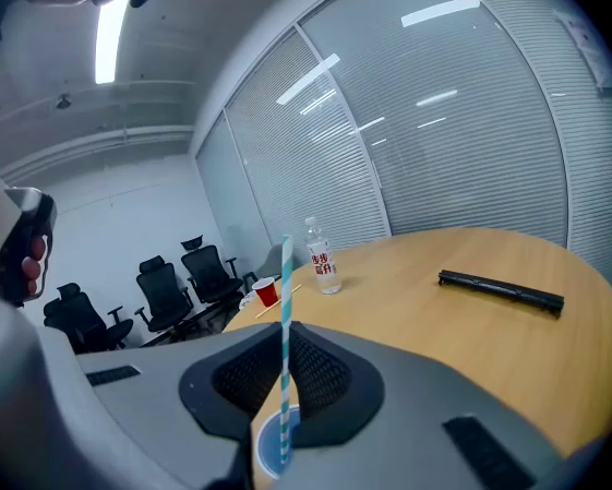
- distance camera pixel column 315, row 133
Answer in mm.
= 995
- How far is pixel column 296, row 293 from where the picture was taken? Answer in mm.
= 554
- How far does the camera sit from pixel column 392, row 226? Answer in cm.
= 94.8
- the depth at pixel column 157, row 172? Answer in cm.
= 177.8
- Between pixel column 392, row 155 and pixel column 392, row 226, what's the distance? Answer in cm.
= 41.0
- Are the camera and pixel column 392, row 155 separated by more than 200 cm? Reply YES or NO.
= NO
